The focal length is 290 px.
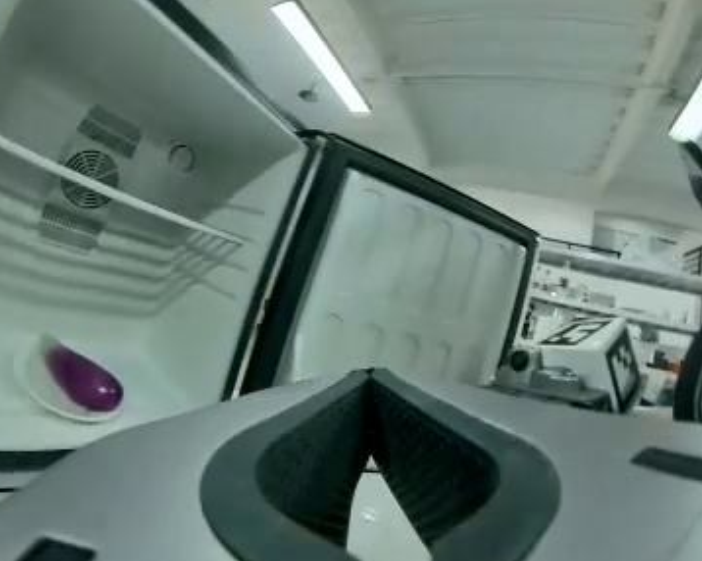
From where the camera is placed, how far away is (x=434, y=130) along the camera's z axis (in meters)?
2.949

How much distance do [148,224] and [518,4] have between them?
2.219 meters

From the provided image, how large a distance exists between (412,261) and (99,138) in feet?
1.630

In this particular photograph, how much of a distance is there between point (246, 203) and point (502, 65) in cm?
237.9

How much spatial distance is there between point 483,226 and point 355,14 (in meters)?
1.975

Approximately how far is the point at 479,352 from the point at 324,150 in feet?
1.327

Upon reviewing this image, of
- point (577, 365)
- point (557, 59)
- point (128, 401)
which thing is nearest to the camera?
point (577, 365)

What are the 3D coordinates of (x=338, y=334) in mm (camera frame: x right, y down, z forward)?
(-17, 73, 406)

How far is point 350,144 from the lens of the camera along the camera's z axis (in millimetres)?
382

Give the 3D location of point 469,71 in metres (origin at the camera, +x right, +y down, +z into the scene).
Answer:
(0.970, -1.668, 1.913)

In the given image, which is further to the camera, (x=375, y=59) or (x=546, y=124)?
(x=546, y=124)

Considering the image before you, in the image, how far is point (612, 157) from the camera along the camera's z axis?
6.654 feet

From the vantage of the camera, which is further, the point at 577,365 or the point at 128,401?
the point at 128,401

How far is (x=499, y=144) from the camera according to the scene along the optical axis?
2.783 meters

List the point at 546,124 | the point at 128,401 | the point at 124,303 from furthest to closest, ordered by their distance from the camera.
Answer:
the point at 546,124
the point at 124,303
the point at 128,401

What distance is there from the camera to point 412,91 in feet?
7.897

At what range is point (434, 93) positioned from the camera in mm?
2336

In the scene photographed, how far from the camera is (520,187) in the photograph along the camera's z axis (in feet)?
9.898

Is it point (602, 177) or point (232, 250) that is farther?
point (602, 177)

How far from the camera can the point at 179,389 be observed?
417 mm

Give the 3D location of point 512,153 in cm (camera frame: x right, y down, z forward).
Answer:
(182.9, -137.2, 284.7)

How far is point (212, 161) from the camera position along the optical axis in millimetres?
471

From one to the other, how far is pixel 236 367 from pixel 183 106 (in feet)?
1.171
